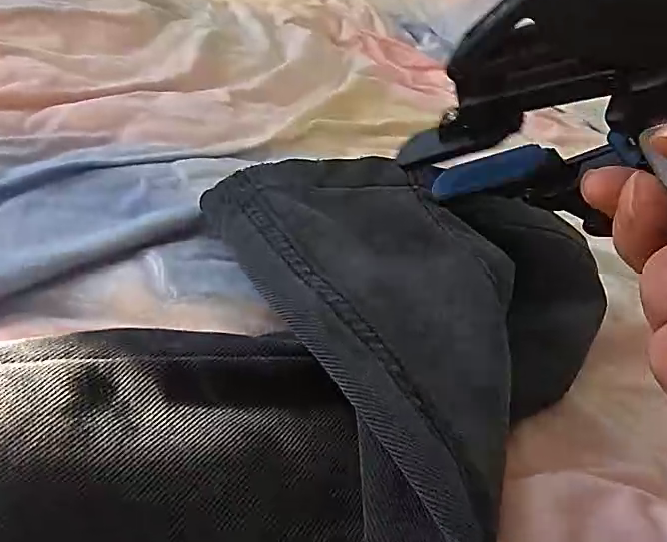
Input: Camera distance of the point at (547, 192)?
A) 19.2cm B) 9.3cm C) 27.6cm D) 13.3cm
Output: C) 27.6cm
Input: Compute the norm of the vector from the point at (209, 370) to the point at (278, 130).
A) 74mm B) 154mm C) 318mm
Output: C) 318mm
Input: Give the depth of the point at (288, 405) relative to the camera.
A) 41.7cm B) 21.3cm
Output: B) 21.3cm
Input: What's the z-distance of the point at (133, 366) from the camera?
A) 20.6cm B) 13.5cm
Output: A) 20.6cm
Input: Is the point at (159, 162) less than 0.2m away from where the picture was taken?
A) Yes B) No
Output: B) No
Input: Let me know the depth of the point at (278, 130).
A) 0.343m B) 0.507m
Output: B) 0.507m
